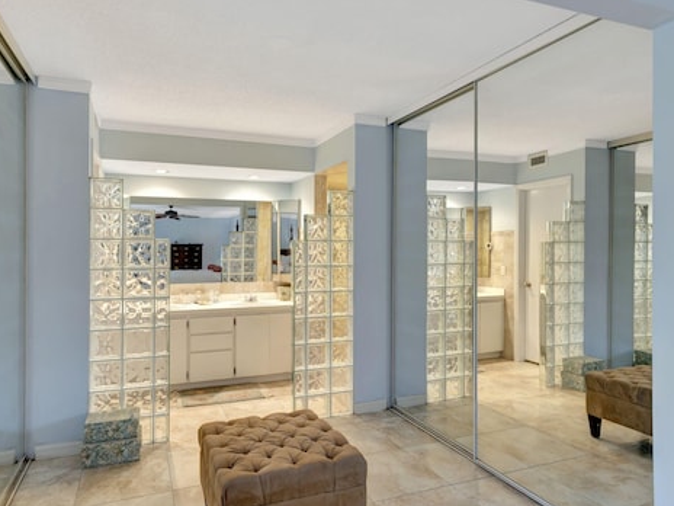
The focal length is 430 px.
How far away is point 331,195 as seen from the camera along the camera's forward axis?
3.80 metres

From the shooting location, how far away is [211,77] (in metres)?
2.74

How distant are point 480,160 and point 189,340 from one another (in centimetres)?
303

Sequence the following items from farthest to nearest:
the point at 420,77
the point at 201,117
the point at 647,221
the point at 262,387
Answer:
the point at 262,387, the point at 201,117, the point at 420,77, the point at 647,221

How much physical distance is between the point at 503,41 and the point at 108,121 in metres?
3.12

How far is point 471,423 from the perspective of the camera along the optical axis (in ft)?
10.3

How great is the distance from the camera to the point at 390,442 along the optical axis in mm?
3266

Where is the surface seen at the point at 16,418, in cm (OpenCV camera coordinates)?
(-200, 103, 255)

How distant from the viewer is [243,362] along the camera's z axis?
4355 millimetres

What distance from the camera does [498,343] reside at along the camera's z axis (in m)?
2.92

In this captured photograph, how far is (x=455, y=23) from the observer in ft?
7.26

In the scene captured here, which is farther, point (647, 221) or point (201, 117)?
point (201, 117)

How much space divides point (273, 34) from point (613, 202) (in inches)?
73.6

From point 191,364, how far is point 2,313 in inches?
84.9

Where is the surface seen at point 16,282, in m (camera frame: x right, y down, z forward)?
(-1.95, 0.18, 2.45)

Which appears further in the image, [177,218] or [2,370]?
[177,218]

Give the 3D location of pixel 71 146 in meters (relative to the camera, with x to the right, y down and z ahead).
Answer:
(-1.80, -0.72, 2.74)

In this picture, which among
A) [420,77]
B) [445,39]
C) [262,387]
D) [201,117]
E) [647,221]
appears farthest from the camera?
[262,387]

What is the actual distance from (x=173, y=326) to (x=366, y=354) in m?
1.84

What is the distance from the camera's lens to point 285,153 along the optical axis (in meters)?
4.34

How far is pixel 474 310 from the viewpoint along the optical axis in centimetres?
304

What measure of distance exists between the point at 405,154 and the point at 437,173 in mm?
433

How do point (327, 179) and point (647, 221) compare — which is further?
point (327, 179)
